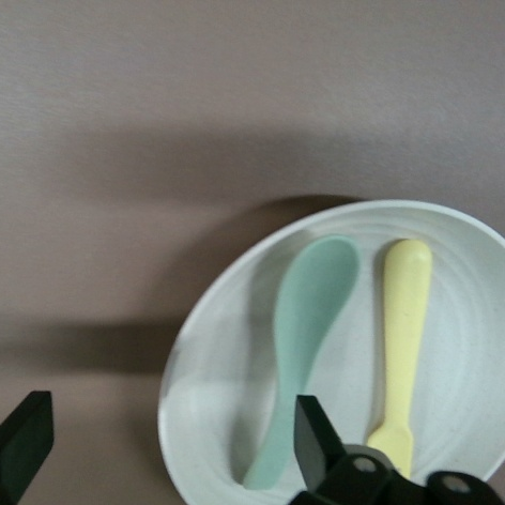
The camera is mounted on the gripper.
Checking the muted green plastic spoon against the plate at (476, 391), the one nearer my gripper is the muted green plastic spoon.
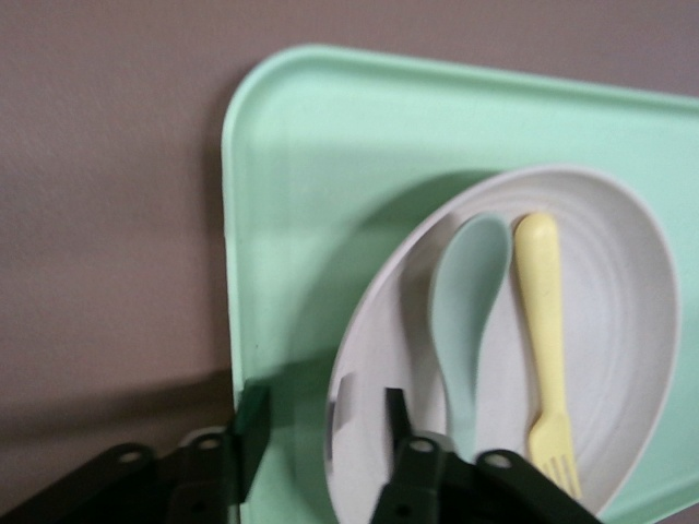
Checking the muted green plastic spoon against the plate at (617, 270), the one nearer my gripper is the muted green plastic spoon.
